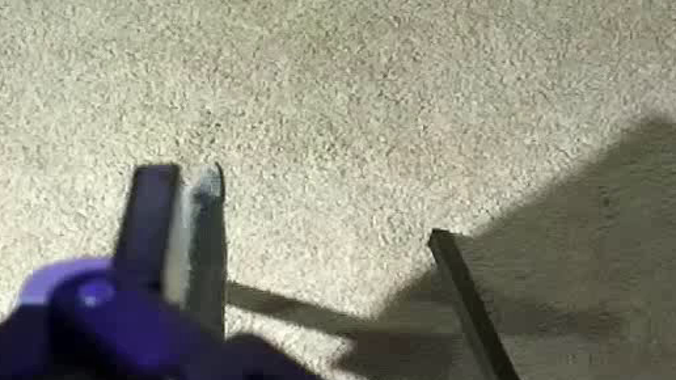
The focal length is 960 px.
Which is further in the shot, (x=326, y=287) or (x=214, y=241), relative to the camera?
(x=326, y=287)

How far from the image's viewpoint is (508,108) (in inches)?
51.19

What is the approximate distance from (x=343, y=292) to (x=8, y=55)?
0.55 metres

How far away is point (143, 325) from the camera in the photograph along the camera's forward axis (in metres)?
0.11

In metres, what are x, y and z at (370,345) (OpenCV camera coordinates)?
(0.043, 0.218, 1.387)

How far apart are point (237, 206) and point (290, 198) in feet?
0.23

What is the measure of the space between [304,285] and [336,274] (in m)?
0.05

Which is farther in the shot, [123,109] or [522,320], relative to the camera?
[522,320]

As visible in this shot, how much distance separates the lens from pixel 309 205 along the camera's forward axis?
1.30 m

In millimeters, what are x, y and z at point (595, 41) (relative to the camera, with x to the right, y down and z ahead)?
(339, -198, 1288)

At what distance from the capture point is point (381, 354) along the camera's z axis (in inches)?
54.90

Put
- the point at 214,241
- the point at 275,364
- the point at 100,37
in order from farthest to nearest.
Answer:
the point at 100,37
the point at 214,241
the point at 275,364

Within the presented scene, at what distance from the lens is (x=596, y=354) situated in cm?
143.9

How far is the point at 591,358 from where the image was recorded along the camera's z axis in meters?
1.44

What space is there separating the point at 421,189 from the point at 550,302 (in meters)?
0.26

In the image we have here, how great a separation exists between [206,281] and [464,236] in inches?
22.73

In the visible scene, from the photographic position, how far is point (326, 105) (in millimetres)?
1261

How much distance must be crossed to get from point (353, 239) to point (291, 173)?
5.07 inches

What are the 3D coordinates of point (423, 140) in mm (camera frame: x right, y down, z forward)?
(114, -67, 1297)

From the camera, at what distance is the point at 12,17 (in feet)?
3.80

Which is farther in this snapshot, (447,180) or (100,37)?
(447,180)

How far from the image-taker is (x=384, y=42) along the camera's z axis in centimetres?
124.7

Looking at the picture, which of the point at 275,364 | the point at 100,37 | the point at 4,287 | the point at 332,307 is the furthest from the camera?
the point at 332,307
